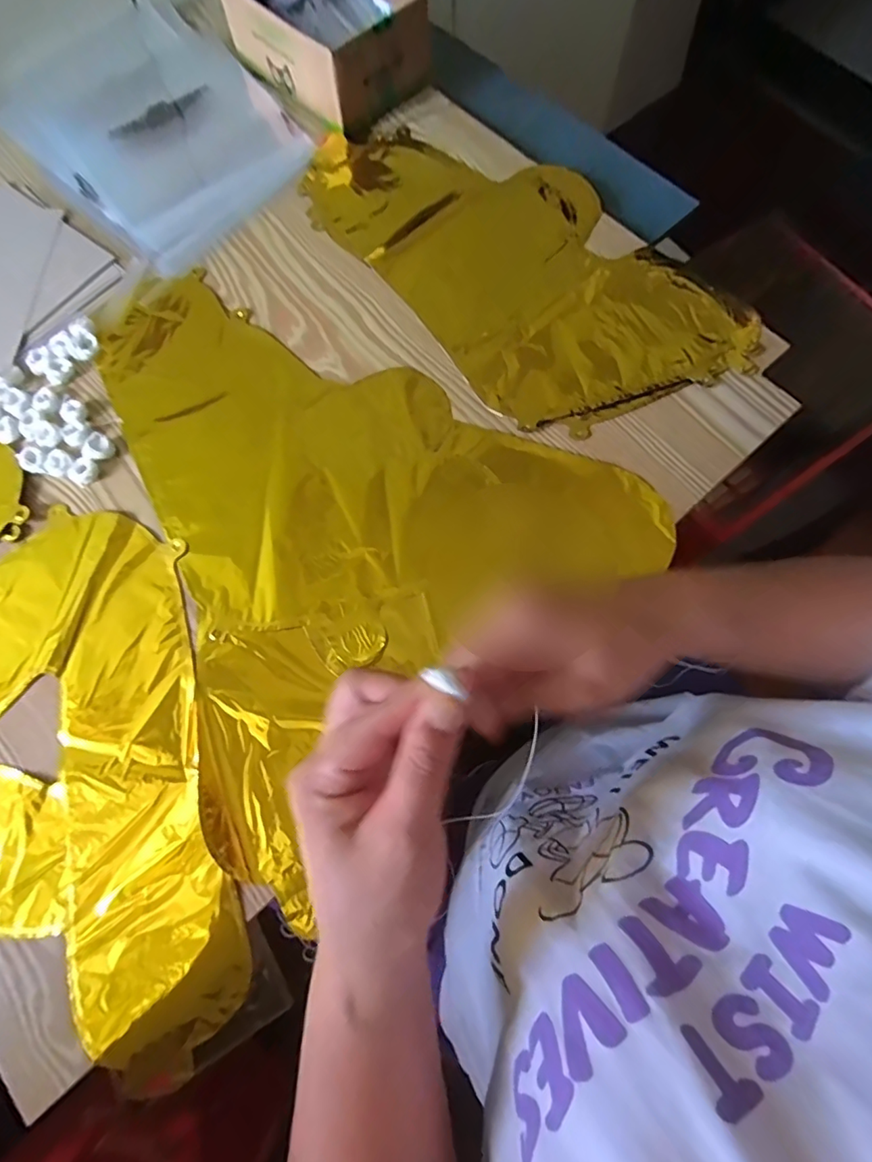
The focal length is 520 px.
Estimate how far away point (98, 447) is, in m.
0.414
